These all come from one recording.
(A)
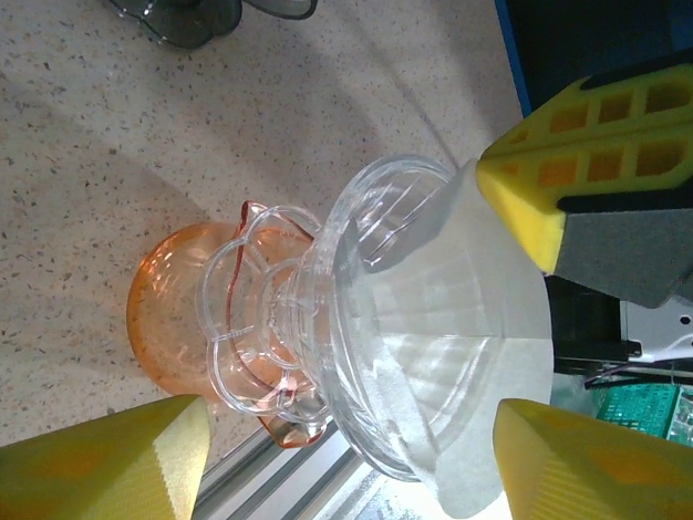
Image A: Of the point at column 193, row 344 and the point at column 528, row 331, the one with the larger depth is the point at column 193, row 344.
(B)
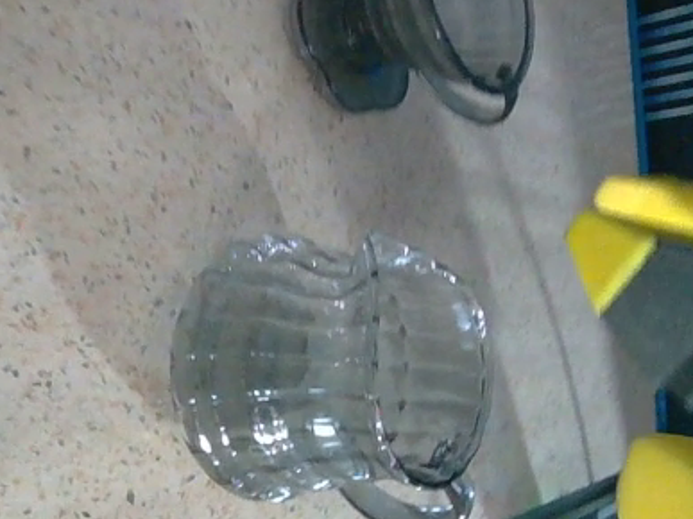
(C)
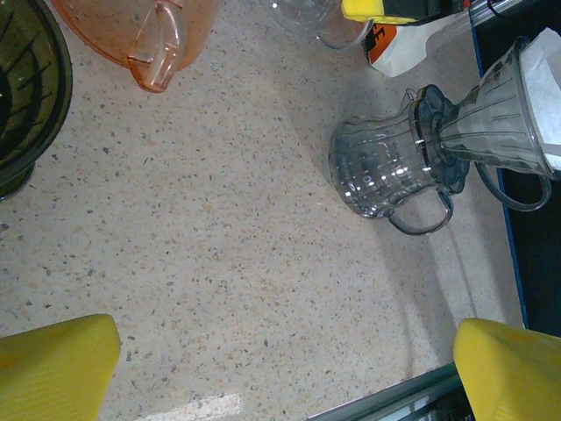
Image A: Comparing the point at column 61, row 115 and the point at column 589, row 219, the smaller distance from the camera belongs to the point at column 589, row 219.
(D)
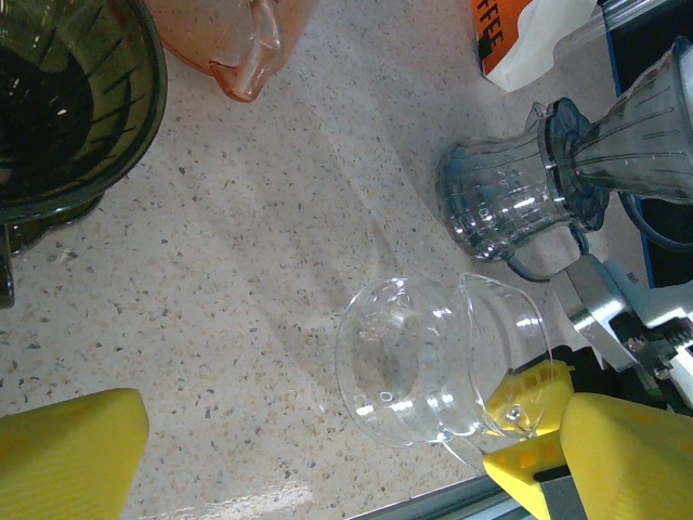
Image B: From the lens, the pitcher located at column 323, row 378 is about 23 cm away.
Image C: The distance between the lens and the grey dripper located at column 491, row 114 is 23 cm.
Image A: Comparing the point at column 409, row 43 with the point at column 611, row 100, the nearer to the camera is the point at column 611, row 100.
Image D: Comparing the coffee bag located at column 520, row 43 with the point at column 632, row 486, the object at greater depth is the coffee bag located at column 520, row 43.
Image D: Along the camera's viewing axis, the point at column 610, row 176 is 27 cm out.
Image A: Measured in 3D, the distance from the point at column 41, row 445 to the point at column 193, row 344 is 19 cm.
